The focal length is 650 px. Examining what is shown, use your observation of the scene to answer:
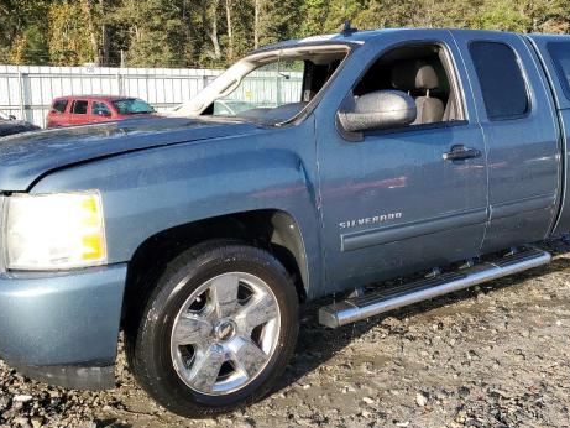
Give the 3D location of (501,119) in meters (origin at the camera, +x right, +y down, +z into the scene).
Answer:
(1.39, -0.61, 4.13)

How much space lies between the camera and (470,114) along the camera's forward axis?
402 centimetres

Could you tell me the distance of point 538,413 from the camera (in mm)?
3157

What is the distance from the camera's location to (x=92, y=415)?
10.8 feet

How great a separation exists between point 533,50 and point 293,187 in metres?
2.41

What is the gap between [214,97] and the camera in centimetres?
476

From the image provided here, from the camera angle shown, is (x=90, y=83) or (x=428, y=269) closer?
(x=428, y=269)

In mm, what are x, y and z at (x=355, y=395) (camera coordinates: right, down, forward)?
(372, 954, 3436)

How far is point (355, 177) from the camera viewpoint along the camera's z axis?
3462 millimetres

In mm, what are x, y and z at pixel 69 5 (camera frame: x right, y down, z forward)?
(-13306, -12928, 41311)

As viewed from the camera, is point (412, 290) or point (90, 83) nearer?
point (412, 290)

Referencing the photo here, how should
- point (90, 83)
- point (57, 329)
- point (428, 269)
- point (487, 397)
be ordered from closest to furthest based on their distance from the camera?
point (57, 329) → point (487, 397) → point (428, 269) → point (90, 83)

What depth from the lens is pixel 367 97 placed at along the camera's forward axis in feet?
11.5

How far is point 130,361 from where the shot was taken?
122 inches

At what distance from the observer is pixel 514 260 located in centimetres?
449

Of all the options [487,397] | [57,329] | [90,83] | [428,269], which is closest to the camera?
[57,329]

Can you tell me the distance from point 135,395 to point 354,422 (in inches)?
46.5

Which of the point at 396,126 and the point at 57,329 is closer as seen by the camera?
the point at 57,329

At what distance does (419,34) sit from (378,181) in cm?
112

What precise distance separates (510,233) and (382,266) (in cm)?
112

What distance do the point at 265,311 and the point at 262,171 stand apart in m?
0.69

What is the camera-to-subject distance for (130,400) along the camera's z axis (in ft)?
11.4

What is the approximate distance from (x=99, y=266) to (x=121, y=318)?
14.5 inches
